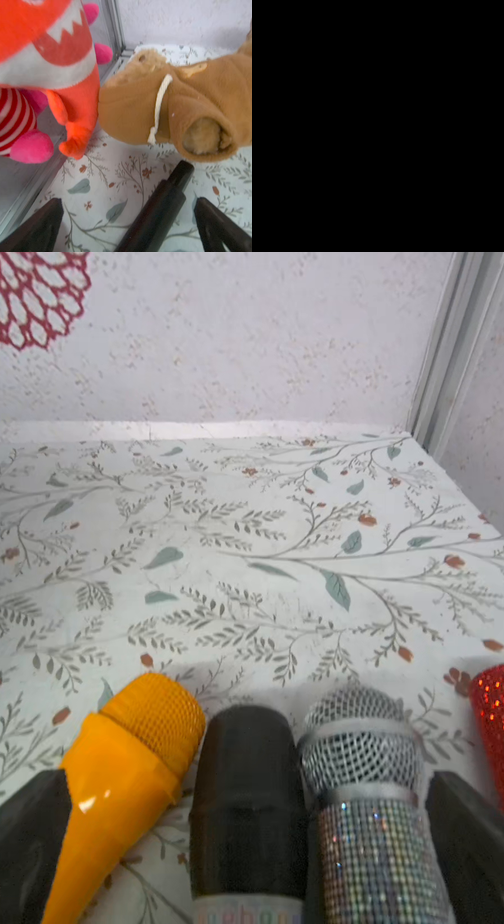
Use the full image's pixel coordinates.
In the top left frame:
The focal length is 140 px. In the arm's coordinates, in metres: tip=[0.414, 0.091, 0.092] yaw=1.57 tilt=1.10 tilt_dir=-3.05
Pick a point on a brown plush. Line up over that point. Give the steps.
Brown plush: pixel (191, 104)
Spot straight below the gripper: (144, 212)
Offset right in the picture ≈ 0.048 m
Offset up in the picture ≈ 0.059 m
Picture right, in the arm's axes = (cos(yaw), sin(yaw)) = (cos(1.57), sin(1.57)) = (0.001, 1.000)
Picture up, in the arm's axes = (-sin(yaw), cos(yaw)) = (-1.000, 0.001)
Move = offset right × picture right + offset up × picture up = 0.048 × (0.001, 1.000) + 0.059 × (-1.000, 0.001) = (-0.059, 0.048) m
Goal = tip + move = (0.414, 0.091) + (-0.059, 0.048) = (0.355, 0.139) m
Distance to move = √((-0.059)² + 0.048²) = 0.076 m
Lined up already (within 0.02 m)? 0.076 ≥ 0.02, so no
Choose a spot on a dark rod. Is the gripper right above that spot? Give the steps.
Dark rod: pixel (157, 207)
Spot straight below the gripper: (144, 212)
Offset right in the picture ≈ 0.014 m
Offset up in the picture ≈ 0.003 m
Picture right, in the arm's axes = (cos(yaw), sin(yaw)) = (cos(1.57), sin(1.57)) = (0.001, 1.000)
Picture up, in the arm's axes = (-sin(yaw), cos(yaw)) = (-1.000, 0.001)
Move = offset right × picture right + offset up × picture up = 0.014 × (0.001, 1.000) + 0.003 × (-1.000, 0.001) = (-0.003, 0.014) m
Goal = tip + move = (0.414, 0.091) + (-0.003, 0.014) = (0.411, 0.105) m
Distance to move = √((-0.003)² + 0.014²) = 0.014 m
Lined up (within 0.02 m)? 0.014 < 0.02, so yes
